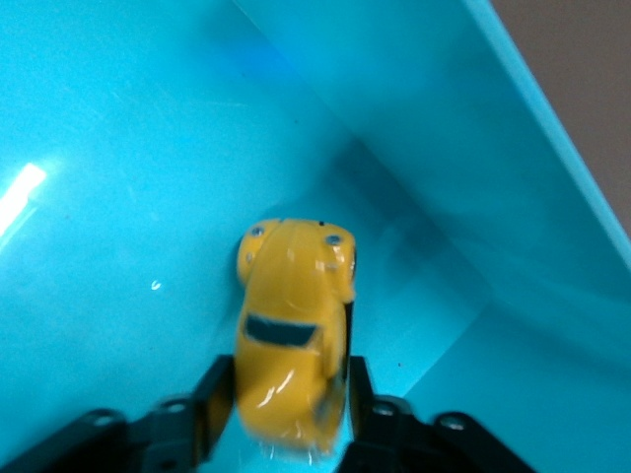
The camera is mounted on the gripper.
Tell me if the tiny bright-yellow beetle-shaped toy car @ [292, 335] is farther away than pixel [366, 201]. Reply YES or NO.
NO

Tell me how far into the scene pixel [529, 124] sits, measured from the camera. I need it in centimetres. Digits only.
9.9

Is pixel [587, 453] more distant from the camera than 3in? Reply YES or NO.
YES

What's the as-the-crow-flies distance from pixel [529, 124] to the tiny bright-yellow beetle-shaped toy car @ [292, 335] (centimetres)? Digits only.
9.7

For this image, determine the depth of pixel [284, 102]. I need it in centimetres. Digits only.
17.0

